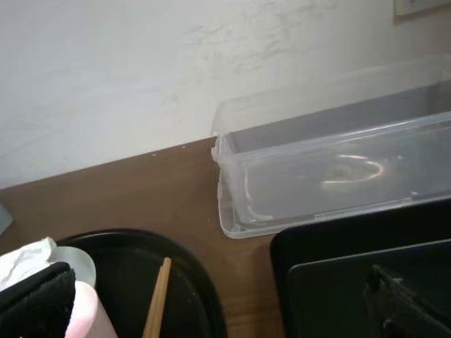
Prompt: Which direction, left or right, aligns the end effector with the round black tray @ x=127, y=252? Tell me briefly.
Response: For the round black tray, it's left.

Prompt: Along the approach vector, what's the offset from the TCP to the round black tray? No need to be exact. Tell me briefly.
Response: 226 millimeters or so.

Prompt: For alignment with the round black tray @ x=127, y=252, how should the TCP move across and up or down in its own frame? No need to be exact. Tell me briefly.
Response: The gripper should go 112 millimeters left and 179 millimeters down.

